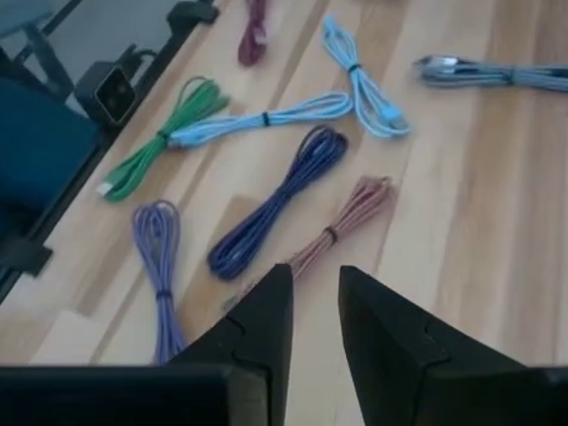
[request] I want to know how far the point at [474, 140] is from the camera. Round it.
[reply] About 36 cm
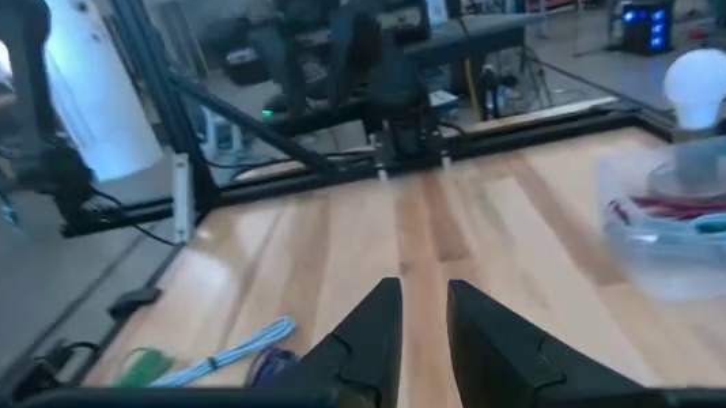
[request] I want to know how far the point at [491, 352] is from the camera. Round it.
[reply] About 7 cm
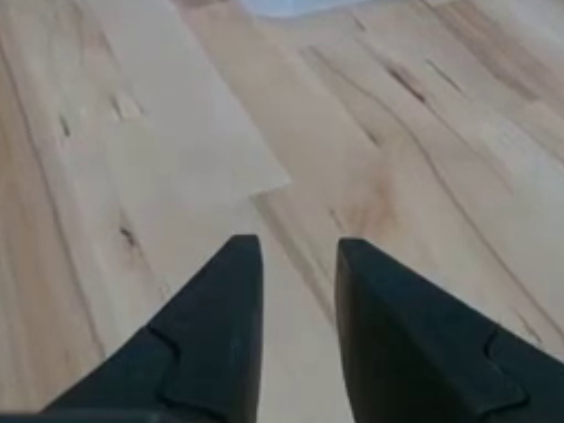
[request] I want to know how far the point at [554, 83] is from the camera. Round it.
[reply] About 35 cm
